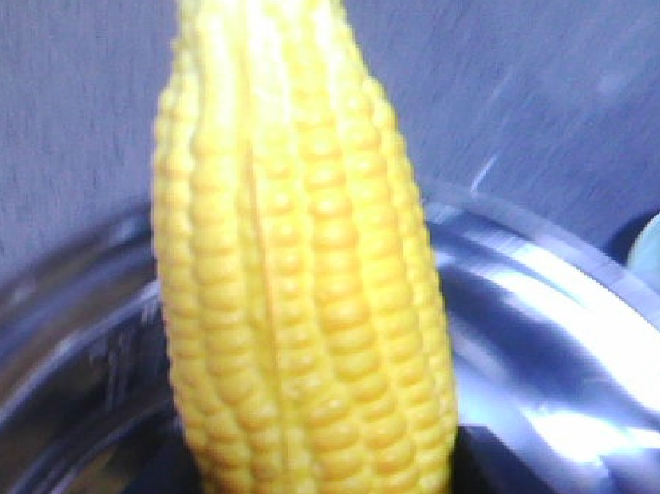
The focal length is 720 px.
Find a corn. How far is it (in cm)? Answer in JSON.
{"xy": [303, 307], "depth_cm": 9.9}
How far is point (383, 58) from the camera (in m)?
0.423
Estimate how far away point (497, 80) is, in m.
0.447
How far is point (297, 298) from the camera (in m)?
0.099
